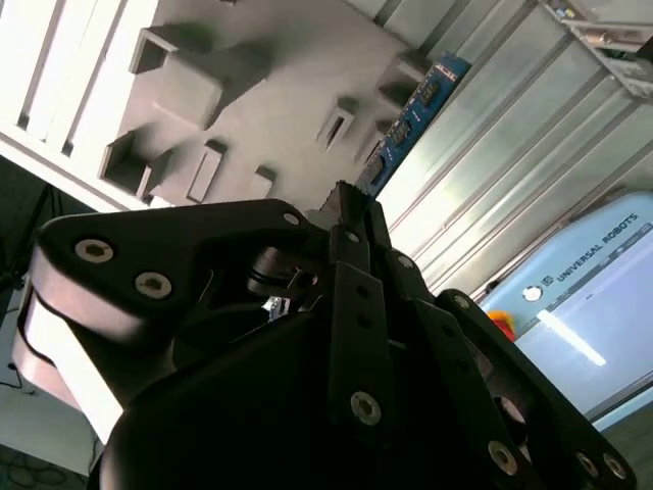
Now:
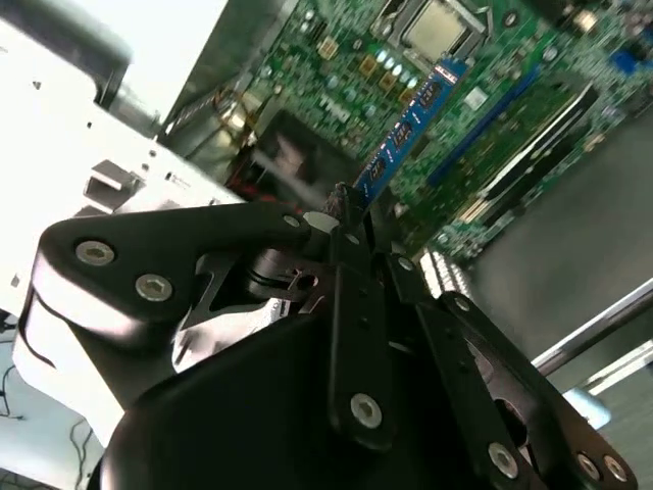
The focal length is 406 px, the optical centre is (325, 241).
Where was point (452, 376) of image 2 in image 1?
on the gripper
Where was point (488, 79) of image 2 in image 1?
out of view
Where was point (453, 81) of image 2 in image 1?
moved
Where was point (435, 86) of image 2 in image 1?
moved
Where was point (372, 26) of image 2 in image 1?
out of view
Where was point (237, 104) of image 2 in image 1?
out of view
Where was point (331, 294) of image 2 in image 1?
on the gripper
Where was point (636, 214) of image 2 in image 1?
out of view
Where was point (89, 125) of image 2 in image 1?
out of view
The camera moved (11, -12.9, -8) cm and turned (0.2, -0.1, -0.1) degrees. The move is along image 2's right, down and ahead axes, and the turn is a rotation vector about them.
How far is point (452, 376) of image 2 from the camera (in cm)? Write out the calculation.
Match in image 1: it moves with the camera, so can't triangulate
Depth ≈ 8.3 cm
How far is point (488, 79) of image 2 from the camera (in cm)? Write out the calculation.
Match in image 1: out of view, so can't triangulate
Depth ≈ 29.6 cm
